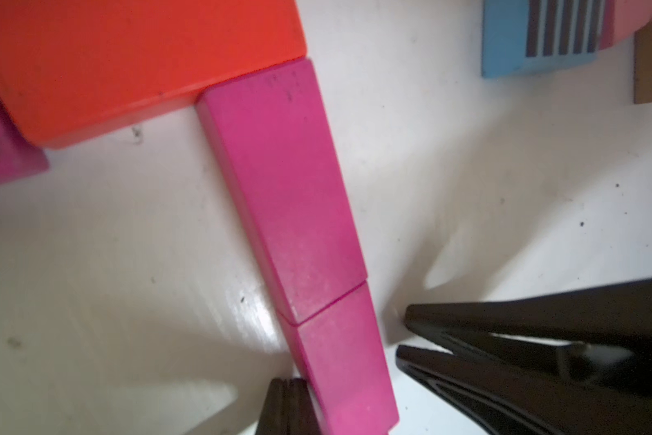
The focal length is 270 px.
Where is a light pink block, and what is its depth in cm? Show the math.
Position in the image: (261, 112)
Edge pixels: (250, 75), (330, 303)
Apparent size = √((330 − 250)² + (303 − 75)²) = 242 px
Physical size ≈ 5.9 cm
Depth = focal length × physical size / apparent size = 270 × 5.9 / 242 = 6.6 cm
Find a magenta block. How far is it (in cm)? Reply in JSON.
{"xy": [334, 343], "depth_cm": 8.4}
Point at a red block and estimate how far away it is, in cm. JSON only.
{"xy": [89, 63], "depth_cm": 5.0}
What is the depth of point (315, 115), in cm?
6.9
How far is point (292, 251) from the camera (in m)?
0.074
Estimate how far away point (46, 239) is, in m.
0.062
